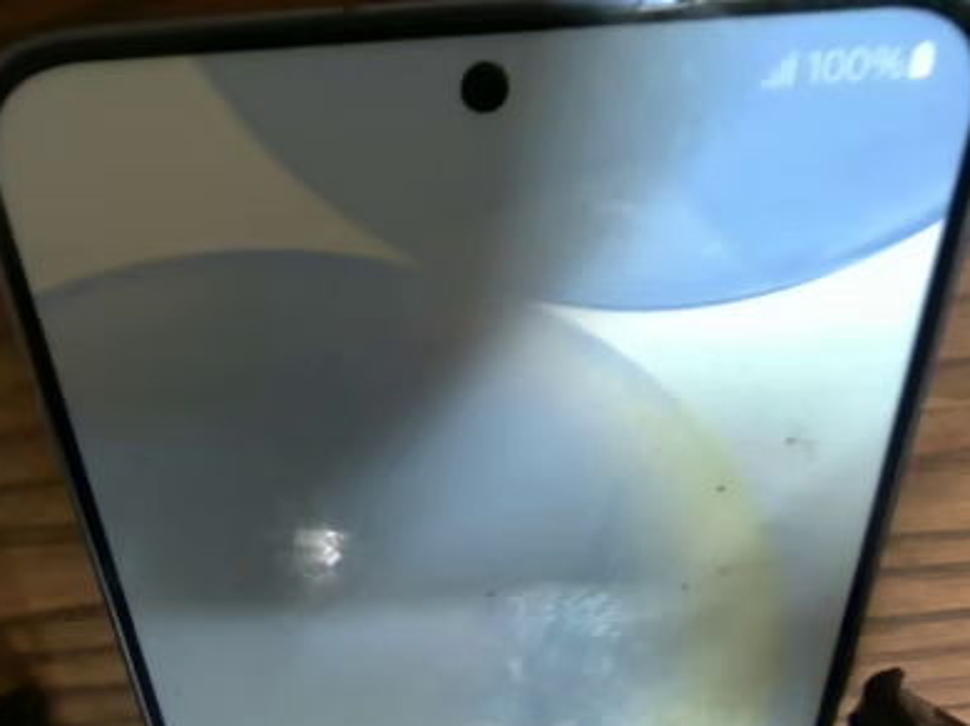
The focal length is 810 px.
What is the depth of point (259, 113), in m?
0.065
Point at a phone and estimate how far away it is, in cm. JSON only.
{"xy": [481, 274], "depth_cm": 7.2}
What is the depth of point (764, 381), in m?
0.077
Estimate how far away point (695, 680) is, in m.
0.097
